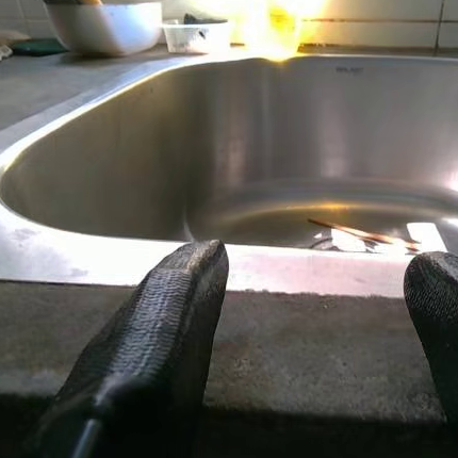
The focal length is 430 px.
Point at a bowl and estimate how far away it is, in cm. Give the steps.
Position in the image: (90, 30)
Edge pixels: (55, 30), (160, 28)
Size in the image = √((160 - 55)² + (30 - 28)²) = 105 px
Actual size ≈ 11.5 cm
Depth = focal length · actual size / size in the image = 430 · 11.5 / 105 = 47.1 cm
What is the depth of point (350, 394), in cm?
8.7
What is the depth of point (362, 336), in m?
0.102
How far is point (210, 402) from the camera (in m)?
0.089
